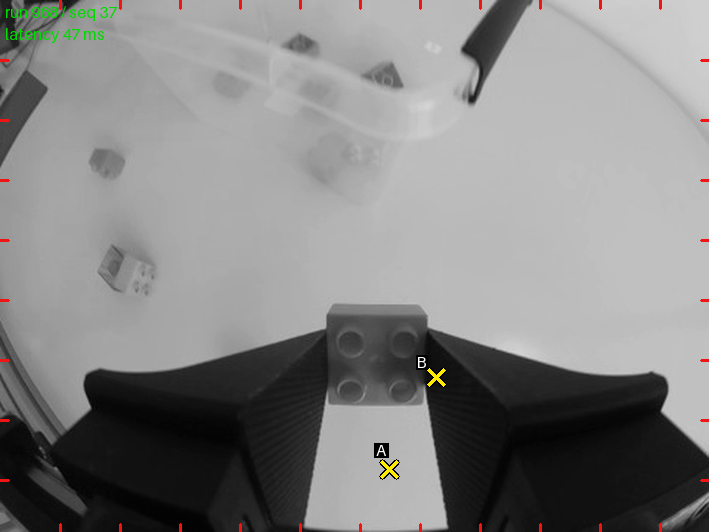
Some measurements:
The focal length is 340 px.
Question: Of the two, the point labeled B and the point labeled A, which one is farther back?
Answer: The point labeled A

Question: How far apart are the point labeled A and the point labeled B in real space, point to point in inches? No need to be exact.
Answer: 8 inches

